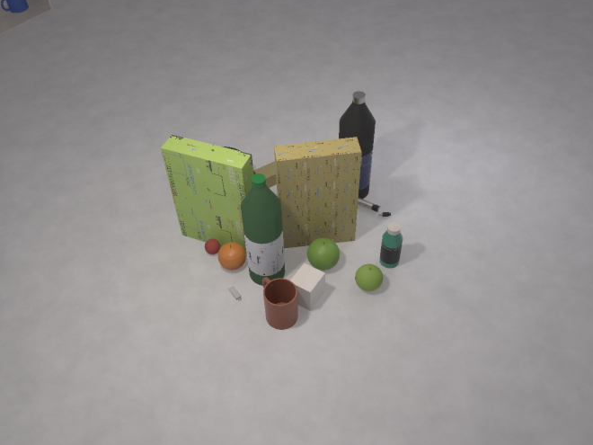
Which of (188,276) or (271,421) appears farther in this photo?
(188,276)

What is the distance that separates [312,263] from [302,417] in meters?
0.370

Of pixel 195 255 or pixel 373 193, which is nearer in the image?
pixel 195 255

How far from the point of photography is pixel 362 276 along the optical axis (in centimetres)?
135.2

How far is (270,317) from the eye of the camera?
1297mm

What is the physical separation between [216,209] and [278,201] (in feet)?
0.663

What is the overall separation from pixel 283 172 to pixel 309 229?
0.206m

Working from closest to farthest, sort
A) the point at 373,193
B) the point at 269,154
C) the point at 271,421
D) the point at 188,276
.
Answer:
1. the point at 271,421
2. the point at 188,276
3. the point at 373,193
4. the point at 269,154

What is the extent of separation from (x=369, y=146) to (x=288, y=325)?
49.1 centimetres

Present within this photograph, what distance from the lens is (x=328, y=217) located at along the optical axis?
1417 mm

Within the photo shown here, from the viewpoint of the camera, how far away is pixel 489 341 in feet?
4.239

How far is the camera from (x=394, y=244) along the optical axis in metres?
1.369

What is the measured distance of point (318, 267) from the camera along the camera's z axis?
1398 millimetres

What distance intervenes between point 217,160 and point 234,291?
12.71 inches

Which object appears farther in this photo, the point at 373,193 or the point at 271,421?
the point at 373,193

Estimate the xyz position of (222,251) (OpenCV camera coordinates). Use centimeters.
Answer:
(-17.9, 6.9, 140.4)

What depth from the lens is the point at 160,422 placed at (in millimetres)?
1174

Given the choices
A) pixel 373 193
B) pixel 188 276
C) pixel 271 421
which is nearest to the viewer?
pixel 271 421

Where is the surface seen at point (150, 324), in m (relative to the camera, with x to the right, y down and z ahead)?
(-0.337, 0.237, 1.333)

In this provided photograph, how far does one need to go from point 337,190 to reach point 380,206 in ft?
0.848

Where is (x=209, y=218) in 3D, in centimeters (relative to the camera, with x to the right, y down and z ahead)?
(-21.2, -1.1, 141.9)

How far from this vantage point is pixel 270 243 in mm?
1294

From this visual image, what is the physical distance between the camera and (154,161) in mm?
1726
